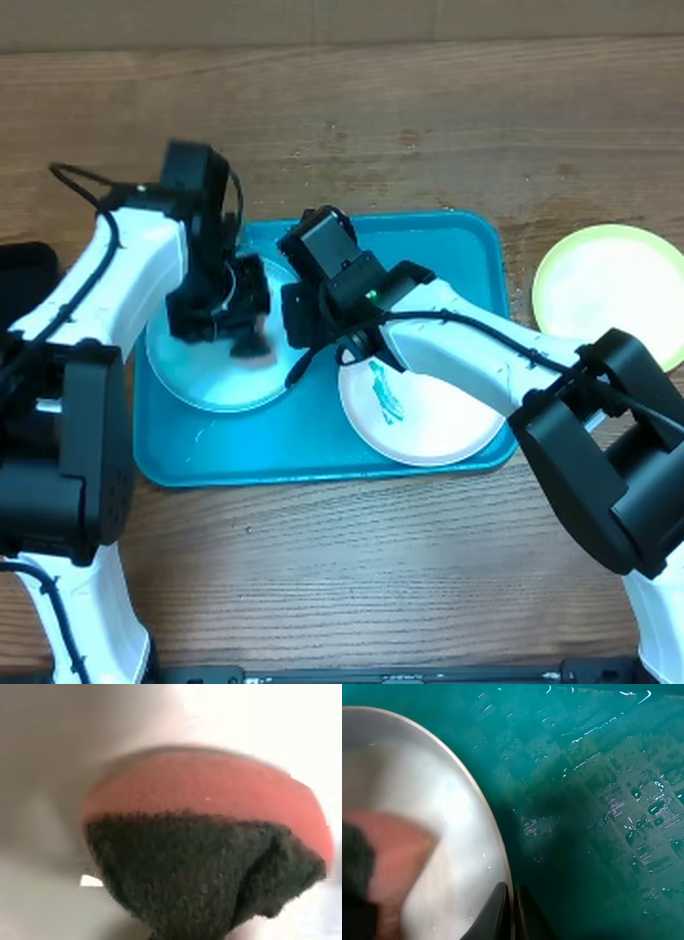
At what distance from the camera does the pale blue plate at x=295, y=690 appear?
A. 143mm
B. 87mm
C. 388mm
D. 235mm
B.
the depth at the spot at x=194, y=706?
A. 150mm
B. 85mm
C. 48mm
D. 264mm
B.
what depth is the spot at x=314, y=757 at
A. 58mm
B. 96mm
B.
